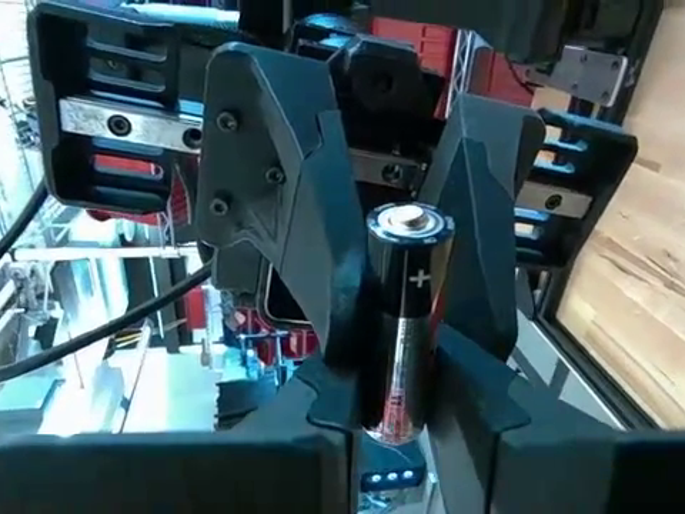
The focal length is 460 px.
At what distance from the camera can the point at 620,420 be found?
1.586ft

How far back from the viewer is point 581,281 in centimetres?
55.5

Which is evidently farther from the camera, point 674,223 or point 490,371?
point 674,223

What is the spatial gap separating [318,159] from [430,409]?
5.6 centimetres

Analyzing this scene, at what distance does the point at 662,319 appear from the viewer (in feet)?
1.451

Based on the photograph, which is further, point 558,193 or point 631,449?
point 558,193

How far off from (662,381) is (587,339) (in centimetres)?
11.0

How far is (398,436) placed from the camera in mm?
90

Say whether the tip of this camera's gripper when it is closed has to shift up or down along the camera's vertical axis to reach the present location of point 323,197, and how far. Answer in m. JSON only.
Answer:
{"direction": "up", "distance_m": 0.032}

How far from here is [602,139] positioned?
151 mm

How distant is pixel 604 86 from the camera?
0.475 m

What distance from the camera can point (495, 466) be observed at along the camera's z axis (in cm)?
6.0

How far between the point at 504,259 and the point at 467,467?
53mm

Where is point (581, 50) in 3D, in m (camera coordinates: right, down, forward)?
(0.258, -0.222, 0.491)

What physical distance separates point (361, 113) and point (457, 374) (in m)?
0.096

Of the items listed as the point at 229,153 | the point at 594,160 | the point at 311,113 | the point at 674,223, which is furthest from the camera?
the point at 674,223

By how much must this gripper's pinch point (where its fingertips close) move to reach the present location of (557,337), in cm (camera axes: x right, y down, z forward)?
(26.2, 8.3, 47.4)

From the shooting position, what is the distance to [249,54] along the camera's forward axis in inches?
4.58

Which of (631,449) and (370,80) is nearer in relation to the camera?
(631,449)

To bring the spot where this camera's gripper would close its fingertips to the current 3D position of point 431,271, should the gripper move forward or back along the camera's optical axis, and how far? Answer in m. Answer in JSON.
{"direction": "back", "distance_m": 0.032}

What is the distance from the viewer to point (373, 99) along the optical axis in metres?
0.144

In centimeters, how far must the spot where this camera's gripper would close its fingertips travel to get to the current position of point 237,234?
6.3

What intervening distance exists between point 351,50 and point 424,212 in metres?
0.080

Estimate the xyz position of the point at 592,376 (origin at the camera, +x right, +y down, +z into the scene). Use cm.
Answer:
(29.0, 13.8, 52.4)

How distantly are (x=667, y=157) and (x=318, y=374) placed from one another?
0.492 metres

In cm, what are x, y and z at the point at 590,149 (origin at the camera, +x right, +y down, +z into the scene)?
(8.4, -3.6, 15.4)

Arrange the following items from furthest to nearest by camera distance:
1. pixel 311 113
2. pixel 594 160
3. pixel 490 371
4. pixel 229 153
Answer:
1. pixel 594 160
2. pixel 229 153
3. pixel 311 113
4. pixel 490 371
